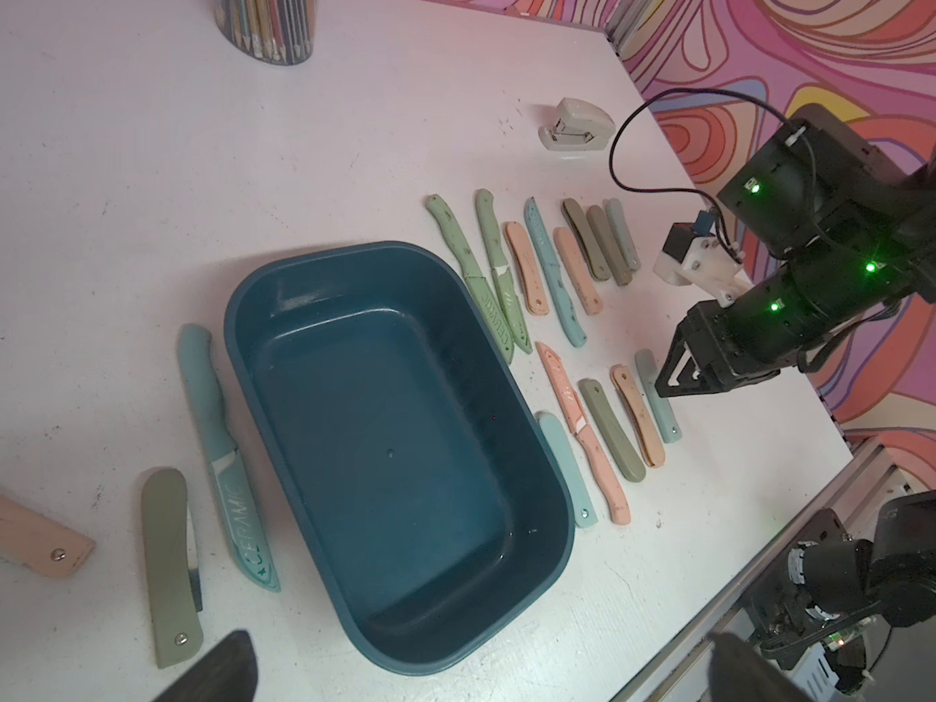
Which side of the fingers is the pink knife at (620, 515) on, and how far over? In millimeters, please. right: 124
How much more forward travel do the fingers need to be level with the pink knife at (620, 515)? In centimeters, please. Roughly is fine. 24
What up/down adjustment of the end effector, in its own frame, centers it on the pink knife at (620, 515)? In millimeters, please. down: 172
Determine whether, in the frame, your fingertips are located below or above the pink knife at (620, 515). below
